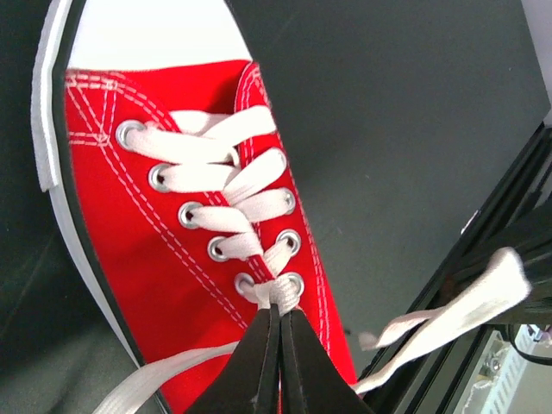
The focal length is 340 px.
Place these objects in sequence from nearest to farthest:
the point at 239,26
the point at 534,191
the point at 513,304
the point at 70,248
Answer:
the point at 513,304
the point at 70,248
the point at 239,26
the point at 534,191

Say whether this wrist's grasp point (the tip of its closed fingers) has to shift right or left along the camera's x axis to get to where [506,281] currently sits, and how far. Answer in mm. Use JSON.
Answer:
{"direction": "right", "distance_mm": 57}

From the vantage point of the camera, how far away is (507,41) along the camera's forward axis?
416 mm

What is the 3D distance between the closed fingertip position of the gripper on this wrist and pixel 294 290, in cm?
2.3

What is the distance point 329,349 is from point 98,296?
0.082m

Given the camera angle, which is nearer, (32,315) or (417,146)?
(32,315)

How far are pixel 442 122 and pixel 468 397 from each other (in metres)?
0.234

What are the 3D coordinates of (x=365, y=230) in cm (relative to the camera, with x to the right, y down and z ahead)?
(5.9, 1.4, 22.7)

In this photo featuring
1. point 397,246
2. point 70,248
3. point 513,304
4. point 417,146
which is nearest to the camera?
point 513,304

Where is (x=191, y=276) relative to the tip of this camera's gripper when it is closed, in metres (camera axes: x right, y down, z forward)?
(-0.031, -0.009, 0.026)

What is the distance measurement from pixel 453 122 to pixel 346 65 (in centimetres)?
14.4

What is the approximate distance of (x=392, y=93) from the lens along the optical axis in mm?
260

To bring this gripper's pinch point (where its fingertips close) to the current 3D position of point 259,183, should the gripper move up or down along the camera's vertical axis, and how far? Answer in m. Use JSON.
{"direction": "up", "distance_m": 0.042}

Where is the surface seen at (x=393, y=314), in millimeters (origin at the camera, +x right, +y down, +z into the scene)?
(83, 74, 238)

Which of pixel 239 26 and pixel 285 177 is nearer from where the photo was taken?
pixel 285 177

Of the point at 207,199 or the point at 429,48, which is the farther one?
the point at 429,48

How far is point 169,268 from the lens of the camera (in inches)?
4.65

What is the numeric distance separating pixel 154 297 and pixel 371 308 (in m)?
0.155

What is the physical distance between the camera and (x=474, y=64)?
1.157ft

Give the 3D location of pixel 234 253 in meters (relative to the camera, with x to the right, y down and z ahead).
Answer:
(-0.015, 0.015, 0.121)

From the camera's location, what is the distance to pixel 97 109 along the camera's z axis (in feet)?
0.340

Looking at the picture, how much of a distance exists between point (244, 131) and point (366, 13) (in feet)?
0.635

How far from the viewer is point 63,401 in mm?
122

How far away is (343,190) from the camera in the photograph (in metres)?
0.218

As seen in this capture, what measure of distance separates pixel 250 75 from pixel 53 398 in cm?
13.7

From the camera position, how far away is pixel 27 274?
119 mm

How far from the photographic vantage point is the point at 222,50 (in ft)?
0.401
